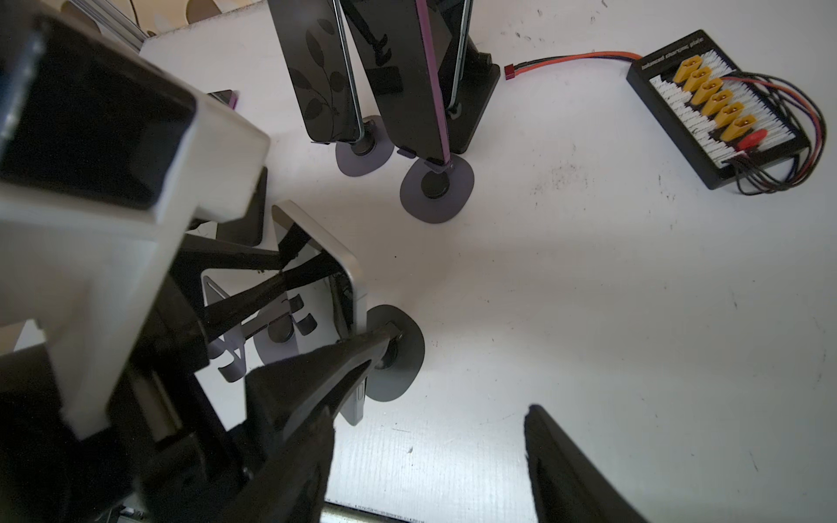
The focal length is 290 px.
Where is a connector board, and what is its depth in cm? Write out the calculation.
Location: (716, 115)
Opposite edges: (669, 45), (759, 165)
Span in the image = sqrt((759 - 669)**2 + (165 - 45)**2) = 150 px
Actual span ~ 13.6 cm
Depth = focal length * actual span / span in the image = 290 * 13.6 / 150 = 26.3 cm
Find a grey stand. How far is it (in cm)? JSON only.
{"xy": [434, 193], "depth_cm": 32.8}
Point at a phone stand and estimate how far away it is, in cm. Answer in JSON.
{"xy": [362, 157], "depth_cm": 37.9}
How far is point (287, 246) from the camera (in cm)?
18.0
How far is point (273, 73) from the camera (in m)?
0.487
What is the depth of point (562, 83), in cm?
32.8
